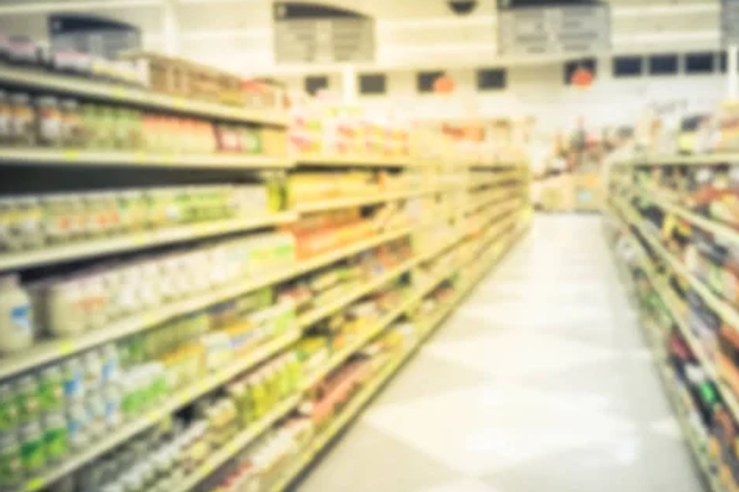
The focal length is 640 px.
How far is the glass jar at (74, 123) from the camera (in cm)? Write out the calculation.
Edge pixels: (71, 99), (74, 147)
Actual size ≈ 15.6 cm
Size in pixels = √((74 - 71)² + (147 - 99)²) = 48 px
Distance from the camera = focal length × actual size / size in pixels = 640 × 15.6 / 48 = 208.0 cm
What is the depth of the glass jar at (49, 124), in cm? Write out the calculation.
Edge pixels: (48, 96), (51, 146)
Actual size ≈ 15.6 cm
Size in pixels = √((51 - 48)² + (146 - 96)²) = 50 px
Distance from the camera = focal length × actual size / size in pixels = 640 × 15.6 / 50 = 199.7 cm
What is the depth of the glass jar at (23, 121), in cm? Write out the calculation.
Edge pixels: (22, 92), (25, 144)
Actual size ≈ 15.4 cm
Size in pixels = √((25 - 22)² + (144 - 92)²) = 52 px
Distance from the camera = focal length × actual size / size in pixels = 640 × 15.4 / 52 = 189.5 cm
